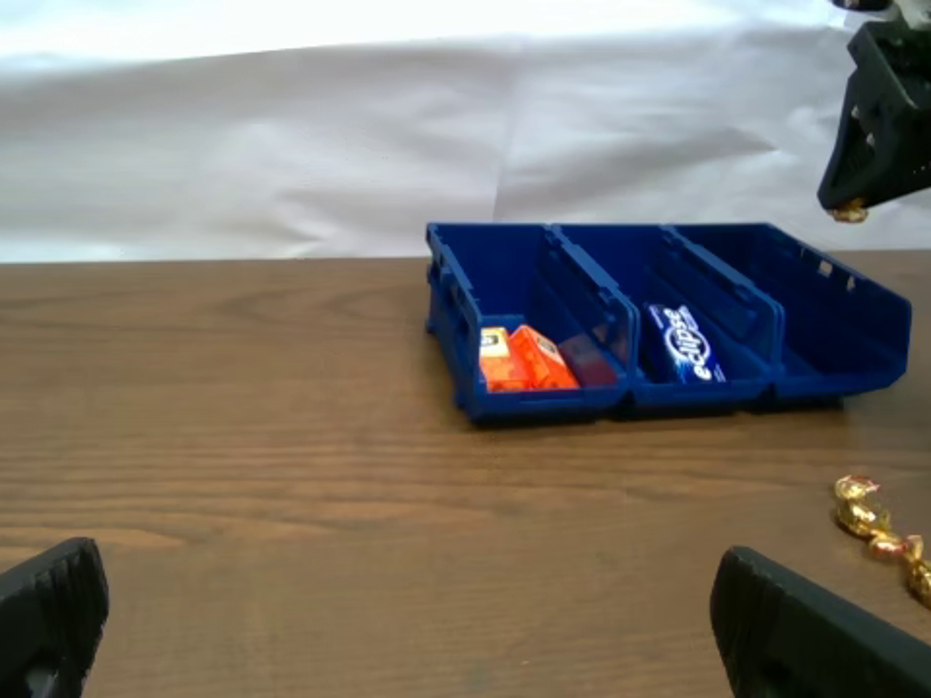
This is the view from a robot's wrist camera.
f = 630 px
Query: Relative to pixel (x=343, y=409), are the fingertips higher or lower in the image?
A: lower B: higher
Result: A: lower
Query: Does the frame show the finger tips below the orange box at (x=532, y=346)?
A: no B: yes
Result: B: yes
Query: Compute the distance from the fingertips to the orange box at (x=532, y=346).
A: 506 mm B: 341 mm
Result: B: 341 mm
